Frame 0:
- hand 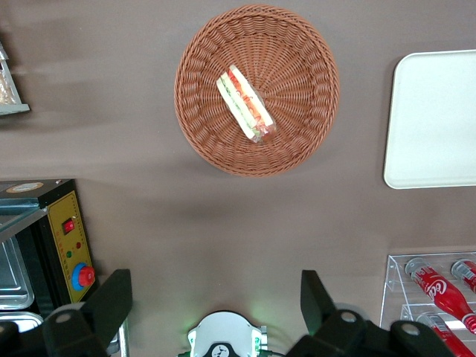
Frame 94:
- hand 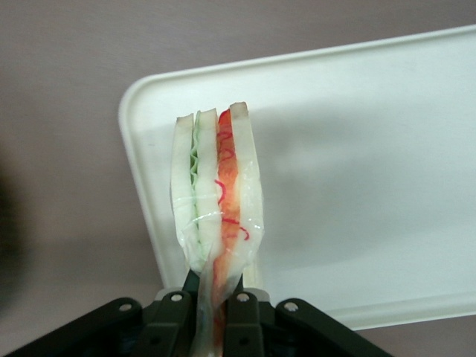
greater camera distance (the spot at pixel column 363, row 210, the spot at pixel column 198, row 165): the spot at pixel column 363, row 210
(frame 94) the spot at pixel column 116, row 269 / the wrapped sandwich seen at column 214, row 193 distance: 189 millimeters
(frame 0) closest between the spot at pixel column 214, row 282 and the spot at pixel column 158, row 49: the spot at pixel column 158, row 49
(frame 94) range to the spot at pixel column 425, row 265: 280 millimeters
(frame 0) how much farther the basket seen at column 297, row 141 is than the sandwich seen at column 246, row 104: 86 millimeters
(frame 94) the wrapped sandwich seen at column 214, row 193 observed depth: 143 millimeters
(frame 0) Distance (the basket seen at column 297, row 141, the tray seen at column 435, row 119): 281 millimeters
